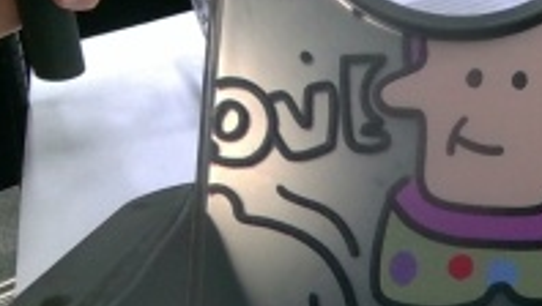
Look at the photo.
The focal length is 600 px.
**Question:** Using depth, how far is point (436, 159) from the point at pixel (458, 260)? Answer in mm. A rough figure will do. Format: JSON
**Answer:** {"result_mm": 13}

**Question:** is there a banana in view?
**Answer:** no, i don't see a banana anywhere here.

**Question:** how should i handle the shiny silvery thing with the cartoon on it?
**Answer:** grip it gently so it doesn't get scratched

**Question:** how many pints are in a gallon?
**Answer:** eight pints

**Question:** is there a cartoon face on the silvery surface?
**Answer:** yes, there is

